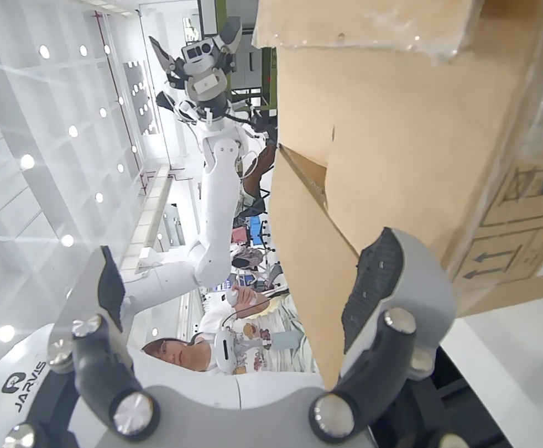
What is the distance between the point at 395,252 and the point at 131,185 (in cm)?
763.4

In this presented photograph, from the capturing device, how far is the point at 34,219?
3952mm

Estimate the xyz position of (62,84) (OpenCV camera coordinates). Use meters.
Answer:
(-4.144, -2.775, 4.699)

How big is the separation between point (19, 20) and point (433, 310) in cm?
664.6

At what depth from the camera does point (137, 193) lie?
22.189 feet

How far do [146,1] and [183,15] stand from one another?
886 millimetres

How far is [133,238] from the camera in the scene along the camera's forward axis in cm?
643.1

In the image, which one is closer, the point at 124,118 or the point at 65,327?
the point at 65,327

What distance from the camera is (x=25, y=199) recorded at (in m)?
3.839

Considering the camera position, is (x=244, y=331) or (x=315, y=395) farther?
(x=244, y=331)

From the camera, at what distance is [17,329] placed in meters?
3.437

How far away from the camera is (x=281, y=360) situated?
3.486 ft

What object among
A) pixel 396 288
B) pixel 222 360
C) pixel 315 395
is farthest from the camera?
pixel 222 360

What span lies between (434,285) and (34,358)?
1.705 feet

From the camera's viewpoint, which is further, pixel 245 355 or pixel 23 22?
pixel 23 22

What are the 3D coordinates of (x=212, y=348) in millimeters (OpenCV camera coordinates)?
(-260, 531, 1068)

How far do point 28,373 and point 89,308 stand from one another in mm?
423

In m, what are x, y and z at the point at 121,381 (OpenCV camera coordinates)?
(-0.038, 0.040, 0.060)

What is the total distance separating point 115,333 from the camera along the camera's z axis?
0.074 meters

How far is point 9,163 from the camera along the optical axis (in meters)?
3.598

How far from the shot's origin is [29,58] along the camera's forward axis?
396.2 centimetres

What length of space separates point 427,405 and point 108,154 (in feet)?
23.970

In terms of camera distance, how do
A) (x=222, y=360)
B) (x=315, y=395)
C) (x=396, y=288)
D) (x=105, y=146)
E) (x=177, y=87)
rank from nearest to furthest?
(x=315, y=395), (x=396, y=288), (x=177, y=87), (x=222, y=360), (x=105, y=146)
